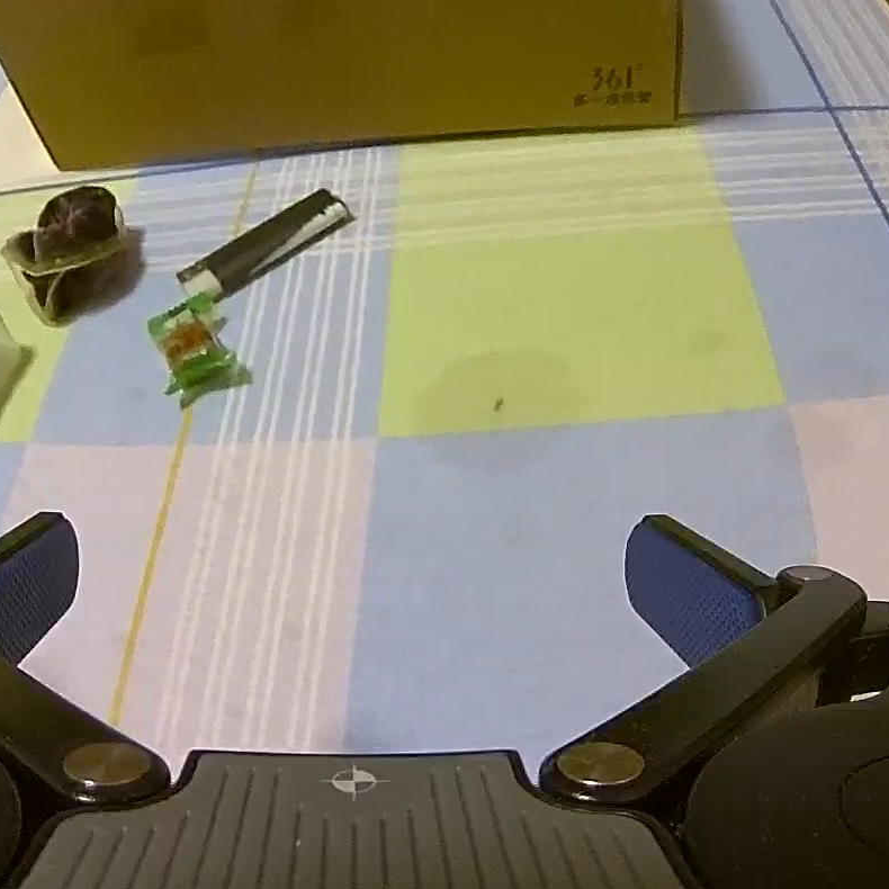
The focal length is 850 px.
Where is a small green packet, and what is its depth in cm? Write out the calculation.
Position in the image: (200, 366)
Endpoints: (173, 308), (210, 391)
Span in pixels = √((210 − 173)² + (391 − 308)²) = 91 px
Real span ≈ 3.7 cm
Depth = focal length × real span ÷ span in pixels = 850 × 3.7 ÷ 91 = 34.6 cm
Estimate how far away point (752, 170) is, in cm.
35.0
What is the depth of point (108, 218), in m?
0.38
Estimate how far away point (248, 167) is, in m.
0.43
